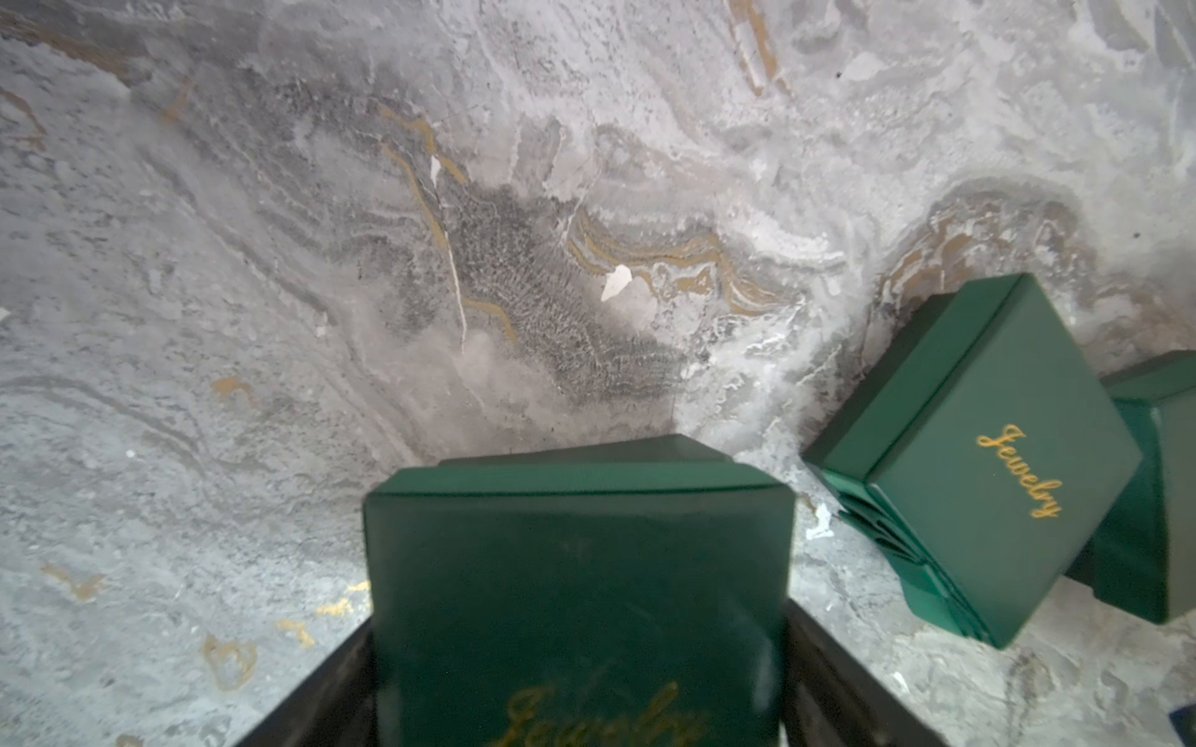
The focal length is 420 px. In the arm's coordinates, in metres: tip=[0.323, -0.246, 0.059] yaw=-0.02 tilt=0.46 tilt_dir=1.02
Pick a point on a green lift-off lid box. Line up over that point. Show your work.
Green lift-off lid box: at (973, 457)
Going straight down, the gripper lands at: (554, 536)
Error right in the image ≈ 0.124 m
Error up in the image ≈ 0.024 m
Image right, in the arm's axes = (cos(yaw), sin(yaw)) = (cos(-0.02), sin(-0.02)) = (1.000, -0.020)
Image up, in the arm's axes = (-sin(yaw), cos(yaw)) = (0.020, 1.000)
Move = error right × image right + error up × image up = 0.124 × (1.000, -0.020) + 0.024 × (0.020, 1.000) = (0.124, 0.022) m
New position = tip + move = (0.323, -0.246) + (0.124, 0.022) = (0.447, -0.224) m
Length of the move = √(0.124² + 0.022²) = 0.126 m
Lined up before moving (within 0.02 m)? 0.126 ≥ 0.02, so no
